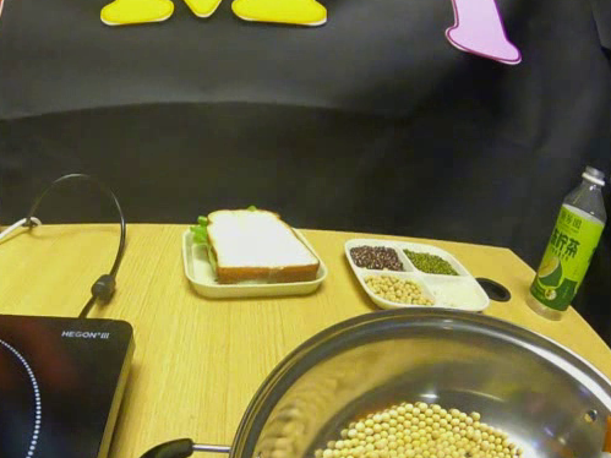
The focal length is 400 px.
What's the spatial distance between the sandwich plate @ x=252, y=255 and the light wooden bench @ x=180, y=354 (meters)? 0.136 metres
please estimate depth for the sandwich plate @ x=252, y=255
Report lengths in meters. 0.371 metres
How far is pixel x=123, y=382 away from pixel x=229, y=186 (meters)? 0.439 metres
How much is the distance from pixel x=508, y=234 to pixel x=495, y=103 (meters)? 0.294 metres
